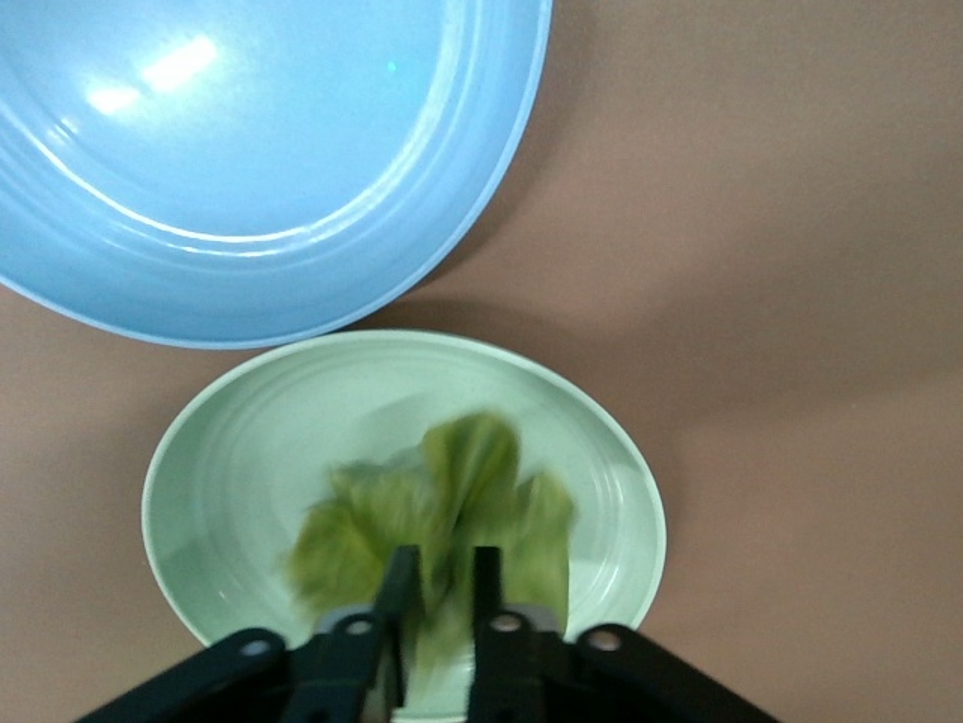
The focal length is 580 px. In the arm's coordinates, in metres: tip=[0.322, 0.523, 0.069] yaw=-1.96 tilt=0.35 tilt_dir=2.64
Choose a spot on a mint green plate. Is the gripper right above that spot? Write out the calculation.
Mint green plate: pixel (235, 475)
Where the gripper would land: (448, 554)
Gap right in the picture ≈ -0.084 m
Gap up in the picture ≈ -0.006 m (measured in the arm's xy plane; from this camera angle, the point appears above the landing spot)
Picture right, in the arm's axes = (cos(yaw), sin(yaw)) = (cos(-1.96), sin(-1.96)) = (-0.379, -0.925)
Picture up, in the arm's axes = (-sin(yaw), cos(yaw)) = (0.925, -0.379)
Move = gap right × picture right + gap up × picture up = -0.084 × (-0.379, -0.925) + (-0.006) × (0.925, -0.379) = (0.026, 0.080) m
New position = tip + move = (0.322, 0.523) + (0.026, 0.080) = (0.348, 0.603) m
Length of the move = √(0.026² + 0.080²) = 0.084 m
Lined up (within 0.02 m)? 0.084 ≥ 0.02, so no
